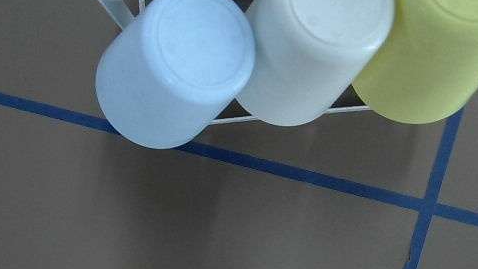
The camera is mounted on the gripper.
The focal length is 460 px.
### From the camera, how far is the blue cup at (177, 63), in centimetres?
around 20.8 cm

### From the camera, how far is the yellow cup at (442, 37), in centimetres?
around 20.4 cm

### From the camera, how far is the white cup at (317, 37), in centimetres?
around 20.3 cm

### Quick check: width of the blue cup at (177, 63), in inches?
around 2.4 in

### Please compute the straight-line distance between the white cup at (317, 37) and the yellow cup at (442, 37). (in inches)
around 2.2 in

